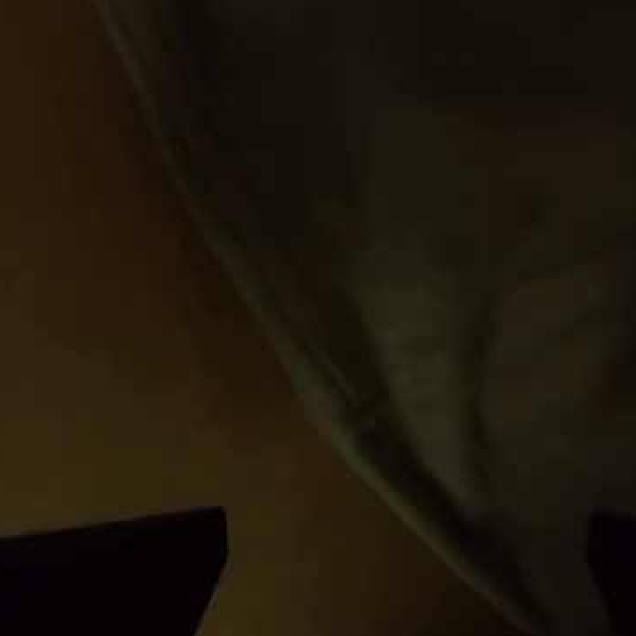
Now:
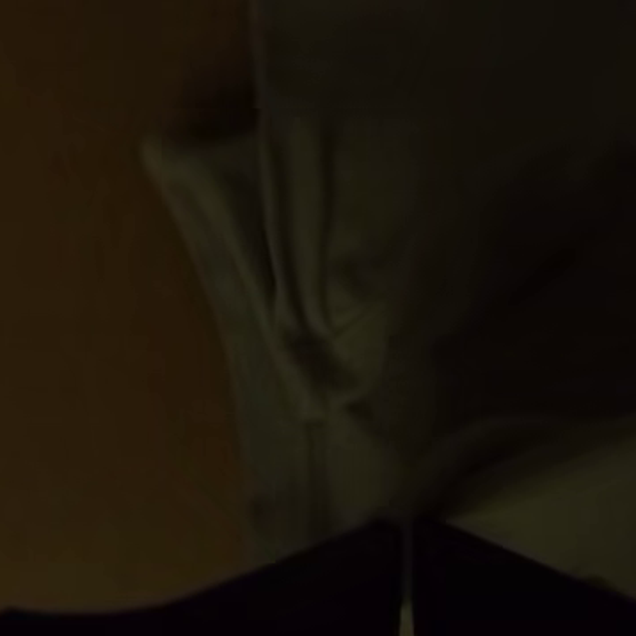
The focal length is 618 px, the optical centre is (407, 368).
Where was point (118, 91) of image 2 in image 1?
out of view
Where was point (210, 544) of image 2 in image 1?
out of view
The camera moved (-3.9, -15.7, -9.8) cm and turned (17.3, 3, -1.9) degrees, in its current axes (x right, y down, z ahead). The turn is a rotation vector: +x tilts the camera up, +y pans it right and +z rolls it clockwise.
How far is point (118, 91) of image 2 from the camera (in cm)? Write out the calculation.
Same point in image 1: out of view, so can't triangulate
Depth by eye ≈ 23.4 cm
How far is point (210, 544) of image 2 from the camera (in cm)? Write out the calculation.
Same point in image 1: out of view, so can't triangulate
Depth by eye ≈ 22.4 cm
